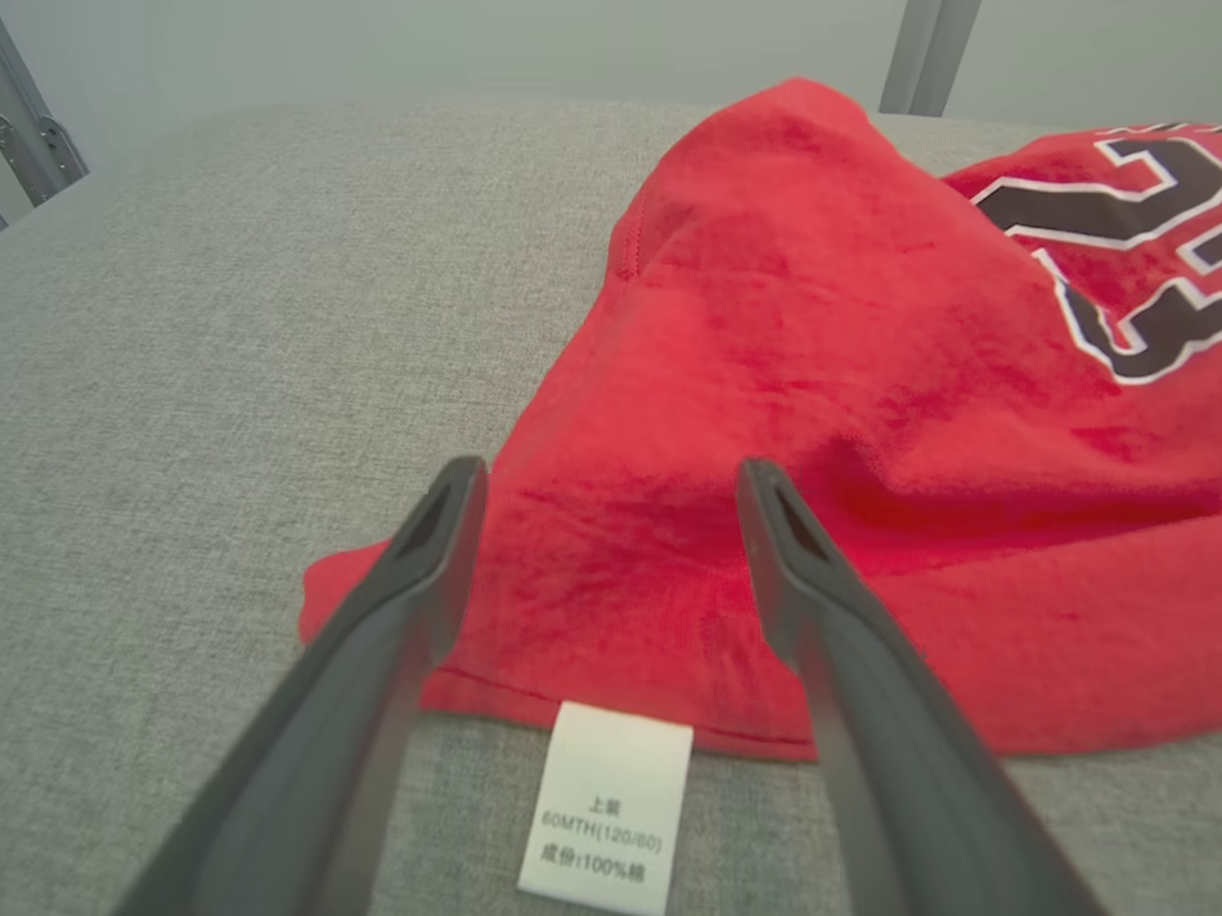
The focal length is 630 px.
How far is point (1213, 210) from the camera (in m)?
0.17
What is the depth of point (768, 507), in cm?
9.1
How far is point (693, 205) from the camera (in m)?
0.18
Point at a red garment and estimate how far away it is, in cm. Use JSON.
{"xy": [1110, 490], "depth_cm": 13.4}
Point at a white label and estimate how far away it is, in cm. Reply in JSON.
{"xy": [619, 754], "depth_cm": 11.9}
